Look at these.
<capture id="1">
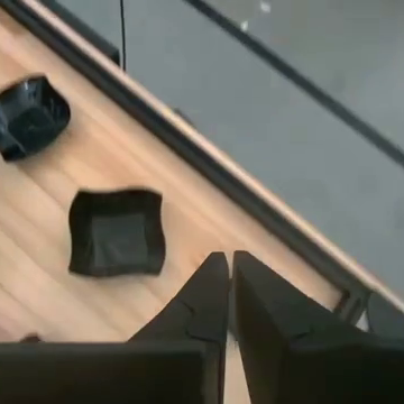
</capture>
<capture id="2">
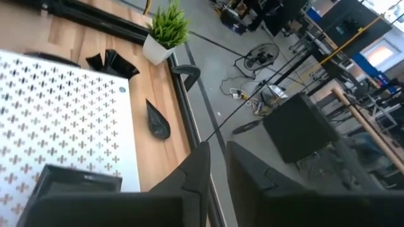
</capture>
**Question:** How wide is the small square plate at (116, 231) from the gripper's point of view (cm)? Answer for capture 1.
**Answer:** 9.1

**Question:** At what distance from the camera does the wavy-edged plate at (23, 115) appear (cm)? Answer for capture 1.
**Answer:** 39.1

